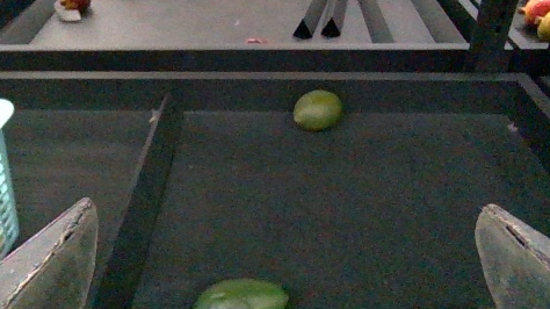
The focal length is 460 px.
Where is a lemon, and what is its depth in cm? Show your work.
Pixel: (319, 109)
Edge pixels: (294, 110), (341, 110)
Size in the image = 341 - 294 = 47 px
Real size ~ 8.2 cm
Distance from the camera = focal length * real size / size in the image = 460 * 8.2 / 47 = 80.3 cm
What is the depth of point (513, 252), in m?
0.086
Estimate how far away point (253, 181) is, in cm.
70.3
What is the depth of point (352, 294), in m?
0.528
